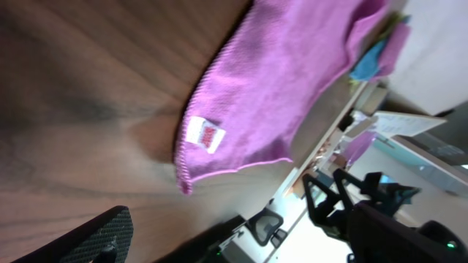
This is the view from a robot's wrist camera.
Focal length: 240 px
**Question:** How far is the white tag at (205, 134) laterally from where the fingertips are?
**Answer:** 0.022 m to the left

**Question:** Which direction and how far sideways to align the fingertips with the fleecy cloth at (291, 50)?
**Answer:** 0.053 m to the right

**Question:** Vertically, in the gripper's view, how far is the fleecy cloth at (291, 50) from the jaws' center line?
**Answer:** 0.043 m up

**Question:** Along the tool's pointing axis, how far past the tip is the fleecy cloth at (291, 50)?
**Answer:** 0.166 m

**Question:** The white tag at (205, 134) — how far ahead of the fingertips along the approach axis?
**Answer:** 0.085 m

